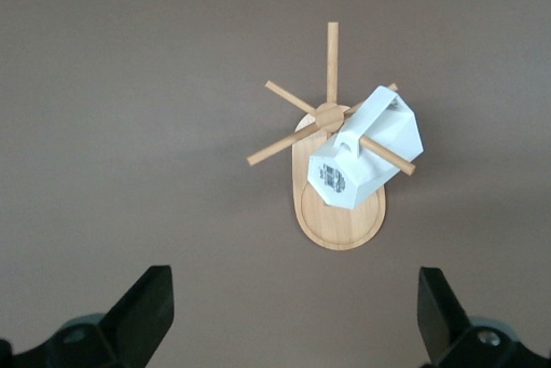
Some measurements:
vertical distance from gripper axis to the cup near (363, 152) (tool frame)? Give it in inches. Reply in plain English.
The up/down move of the end effector in its own frame that lines it up with the cup near (363, 152) is 1.0 inches up.
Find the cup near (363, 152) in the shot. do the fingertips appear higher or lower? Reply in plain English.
In the shot, the fingertips appear lower than the cup near (363, 152).
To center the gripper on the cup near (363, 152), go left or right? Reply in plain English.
In the photo, the cup near (363, 152) is found to the right of the gripper.
